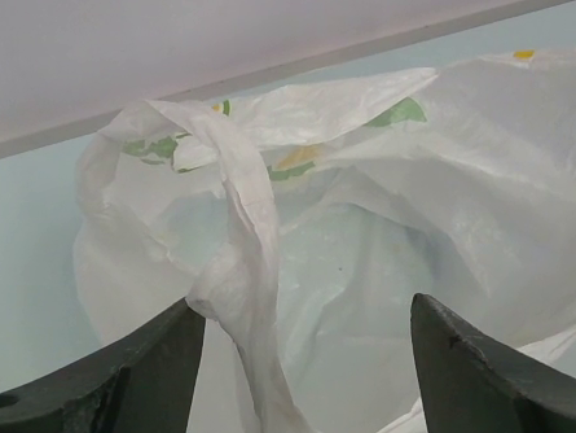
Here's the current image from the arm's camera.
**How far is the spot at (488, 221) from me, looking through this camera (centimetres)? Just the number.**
39.6

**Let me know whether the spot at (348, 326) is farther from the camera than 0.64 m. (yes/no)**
No.

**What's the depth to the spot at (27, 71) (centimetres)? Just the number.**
51.5

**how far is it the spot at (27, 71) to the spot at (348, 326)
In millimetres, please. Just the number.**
390

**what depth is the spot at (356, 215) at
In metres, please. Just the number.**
0.507

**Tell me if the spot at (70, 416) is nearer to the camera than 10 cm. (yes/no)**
Yes.

